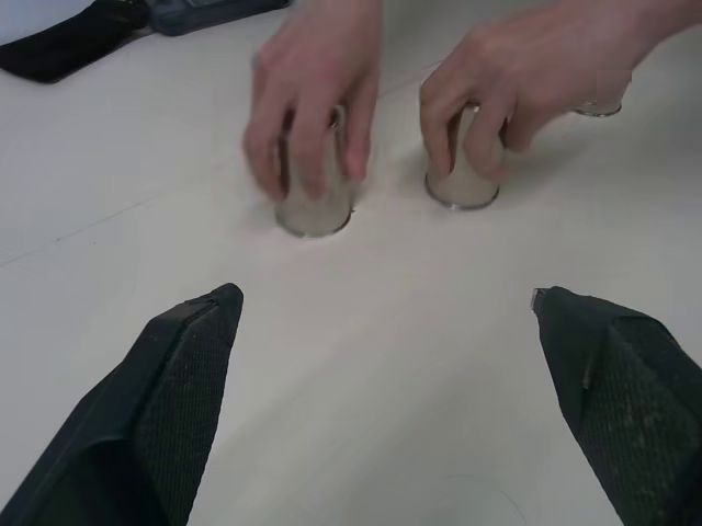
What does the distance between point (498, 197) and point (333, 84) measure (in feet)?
0.499

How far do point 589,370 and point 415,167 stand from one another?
0.293m

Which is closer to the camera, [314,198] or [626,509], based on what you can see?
[626,509]

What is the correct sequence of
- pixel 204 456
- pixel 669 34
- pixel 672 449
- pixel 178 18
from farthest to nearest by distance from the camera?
1. pixel 178 18
2. pixel 669 34
3. pixel 204 456
4. pixel 672 449

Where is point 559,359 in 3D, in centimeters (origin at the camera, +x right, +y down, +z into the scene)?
(4.3, 2.0, 8.9)

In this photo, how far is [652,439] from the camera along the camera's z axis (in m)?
0.063

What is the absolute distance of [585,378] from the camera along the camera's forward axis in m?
0.079

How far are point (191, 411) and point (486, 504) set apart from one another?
0.510 feet

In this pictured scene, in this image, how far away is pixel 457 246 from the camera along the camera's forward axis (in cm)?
29.9

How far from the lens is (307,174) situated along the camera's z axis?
267 millimetres

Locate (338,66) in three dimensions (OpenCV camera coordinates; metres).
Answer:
(-0.008, -0.121, 0.261)

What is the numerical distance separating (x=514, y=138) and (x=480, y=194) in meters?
0.055

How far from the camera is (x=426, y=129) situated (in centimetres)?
28.7

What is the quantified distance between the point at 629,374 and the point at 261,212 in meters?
0.285

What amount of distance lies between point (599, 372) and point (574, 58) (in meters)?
0.224

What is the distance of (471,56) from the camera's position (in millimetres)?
255

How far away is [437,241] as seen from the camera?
0.303m

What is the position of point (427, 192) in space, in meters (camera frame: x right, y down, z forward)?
(0.059, -0.056, 0.335)

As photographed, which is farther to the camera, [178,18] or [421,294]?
[178,18]

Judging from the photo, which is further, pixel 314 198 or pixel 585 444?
pixel 314 198

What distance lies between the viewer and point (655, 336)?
0.070 meters

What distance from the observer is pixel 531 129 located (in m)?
0.262

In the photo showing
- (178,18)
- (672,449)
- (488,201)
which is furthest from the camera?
(178,18)
